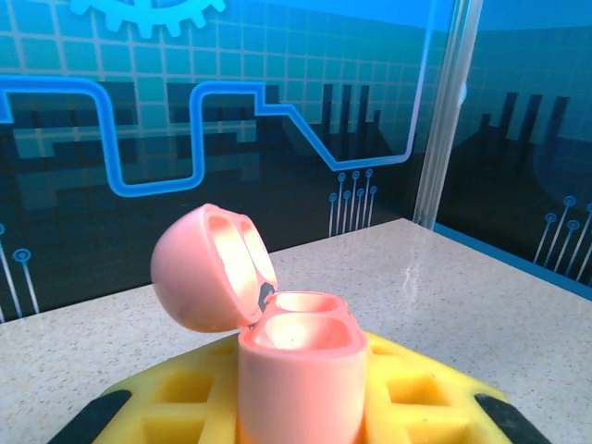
(1) Would you say the surface at <533, 220> sits under 2000 millimeters away from the camera?
(a) Yes
(b) No
Solution: (a) Yes
(2) How far apart, point to point, are the surface at <68, 250> and the surface at <21, 78>?
(a) 213 millimeters
(b) 398 millimeters
(c) 114 millimeters
Solution: (a) 213 millimeters
(3) Find the distance between the charging case at <297, 365> and the surface at <8, 216>.
(a) 89 millimeters
(b) 286 millimeters
(c) 511 millimeters
(d) 160 millimeters
Solution: (c) 511 millimeters
(4) Between the surface at <8, 216> and the charging case at <297, 365>, what's closest to the camera?
(a) the charging case at <297, 365>
(b) the surface at <8, 216>
Solution: (a) the charging case at <297, 365>
(5) distance camera the surface at <68, 250>
(a) 283 millimeters
(b) 476 millimeters
Solution: (b) 476 millimeters
